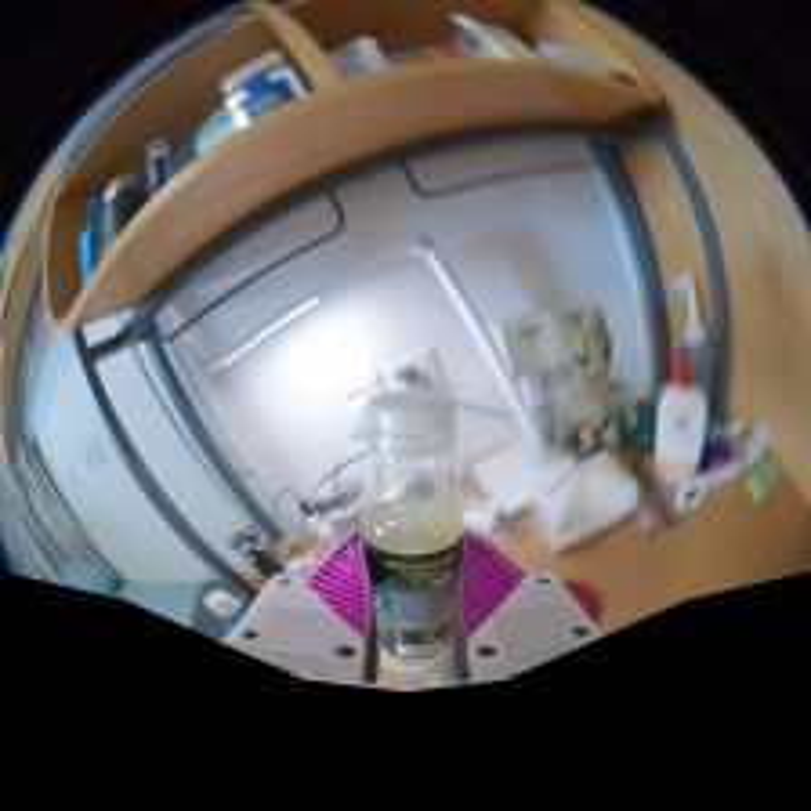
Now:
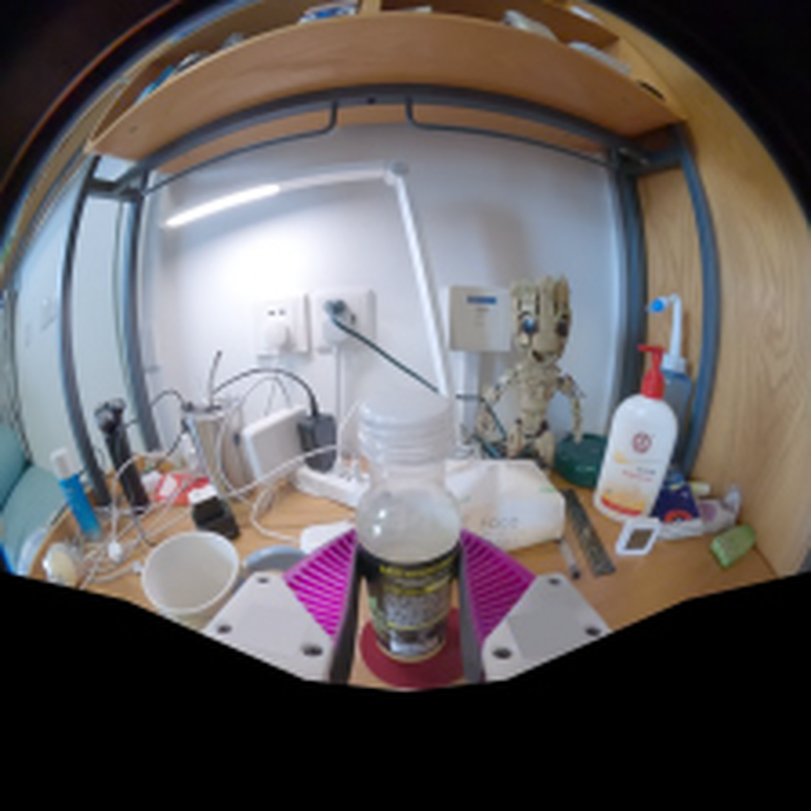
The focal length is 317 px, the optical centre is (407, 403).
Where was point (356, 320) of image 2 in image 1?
[428, 379]
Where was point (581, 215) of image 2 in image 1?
[582, 208]
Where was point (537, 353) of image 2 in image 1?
[593, 377]
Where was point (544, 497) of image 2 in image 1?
[622, 488]
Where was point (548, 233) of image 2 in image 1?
[561, 239]
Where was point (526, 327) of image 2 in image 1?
[579, 359]
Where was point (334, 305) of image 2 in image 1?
[406, 374]
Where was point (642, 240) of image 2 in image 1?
[640, 213]
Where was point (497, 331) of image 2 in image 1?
[549, 350]
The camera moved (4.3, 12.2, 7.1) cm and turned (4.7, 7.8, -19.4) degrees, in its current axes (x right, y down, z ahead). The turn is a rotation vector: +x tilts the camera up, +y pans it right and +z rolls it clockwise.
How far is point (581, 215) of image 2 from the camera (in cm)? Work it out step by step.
Same point in image 1: (582, 208)
Lens distortion: too large to triangulate
Depth ≈ 39.4 cm
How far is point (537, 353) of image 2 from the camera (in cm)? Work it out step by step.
Same point in image 1: (593, 377)
Lens distortion: too large to triangulate
Depth ≈ 30.7 cm
